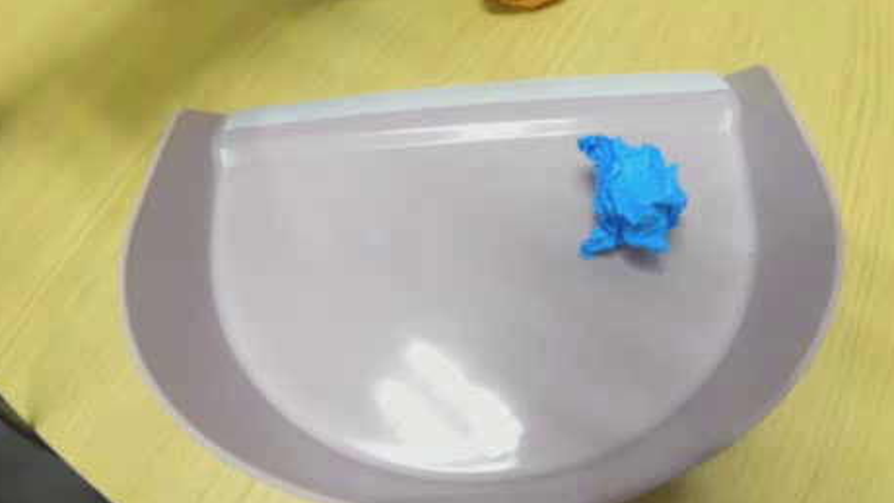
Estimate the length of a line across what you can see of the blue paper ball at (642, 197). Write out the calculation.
True size ≈ 2.2 cm
Edges: (591, 197), (687, 197)
Size in pixels = 687 - 591 = 96 px
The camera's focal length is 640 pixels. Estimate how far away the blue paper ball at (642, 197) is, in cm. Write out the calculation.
Distance = focal length · true size / size in pixels = 640 · 2.2 / 96 = 14.7 cm
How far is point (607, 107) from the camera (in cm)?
17.0
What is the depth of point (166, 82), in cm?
21.0
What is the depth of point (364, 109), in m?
0.17
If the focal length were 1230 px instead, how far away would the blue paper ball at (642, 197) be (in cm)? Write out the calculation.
Distance = focal length · true size / size in pixels = 1230 · 2.2 / 96 = 28.2 cm
